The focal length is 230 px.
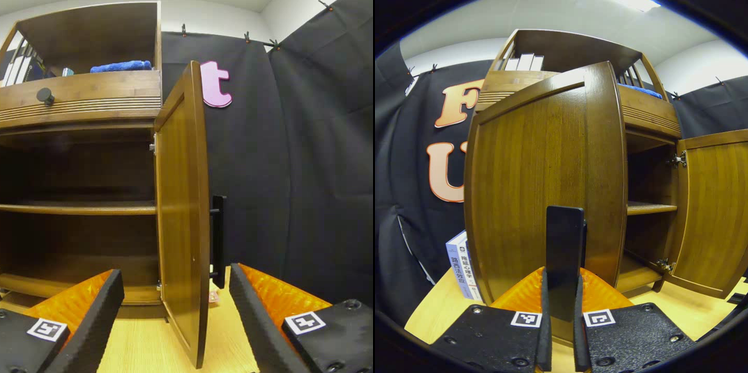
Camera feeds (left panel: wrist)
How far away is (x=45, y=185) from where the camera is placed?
0.76 metres

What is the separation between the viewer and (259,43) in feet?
3.61

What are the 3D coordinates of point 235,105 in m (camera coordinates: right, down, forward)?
(0.249, -0.451, 1.025)

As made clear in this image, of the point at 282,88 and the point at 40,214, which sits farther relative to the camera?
the point at 282,88

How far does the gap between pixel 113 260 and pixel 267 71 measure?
1.34 m

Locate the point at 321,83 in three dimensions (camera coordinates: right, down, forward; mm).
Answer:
(658, -535, 815)

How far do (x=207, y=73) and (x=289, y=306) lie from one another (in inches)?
45.77

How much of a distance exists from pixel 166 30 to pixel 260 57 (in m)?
0.60

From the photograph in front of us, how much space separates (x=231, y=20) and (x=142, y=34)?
2.909 ft

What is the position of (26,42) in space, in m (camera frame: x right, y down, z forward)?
(-0.687, -0.711, 0.583)

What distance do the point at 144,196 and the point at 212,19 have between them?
4.531ft

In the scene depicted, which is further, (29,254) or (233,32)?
(233,32)

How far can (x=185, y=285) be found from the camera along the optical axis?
30.4 centimetres

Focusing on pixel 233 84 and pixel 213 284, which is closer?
pixel 213 284

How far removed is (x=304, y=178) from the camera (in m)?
0.94

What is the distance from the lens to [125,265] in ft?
2.52

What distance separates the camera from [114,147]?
81.7 cm

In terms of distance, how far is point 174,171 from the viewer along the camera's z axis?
1.138ft

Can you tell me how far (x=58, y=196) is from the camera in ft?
2.53

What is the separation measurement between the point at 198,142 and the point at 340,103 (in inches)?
35.38

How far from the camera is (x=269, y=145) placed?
1035 mm
